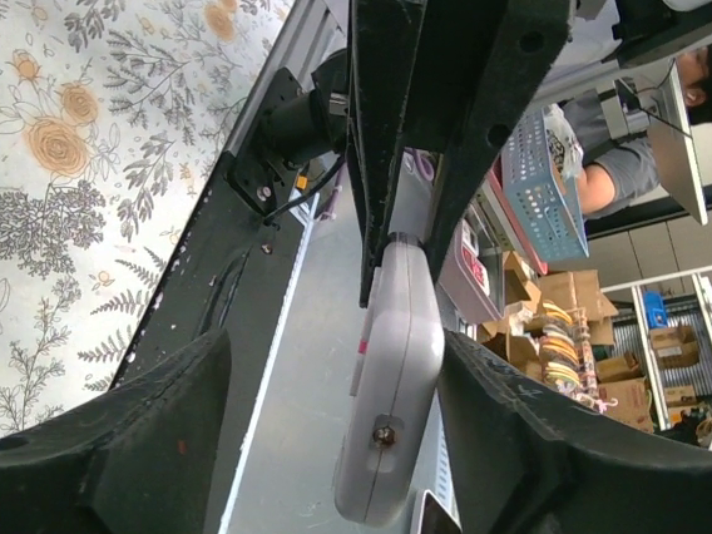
The distance between the lens and pixel [677, 278] is 3857 millimetres.
The distance between the lens and pixel [486, 28] is 172 millimetres.
The distance between the lens and pixel [597, 307] is 3709 millimetres.
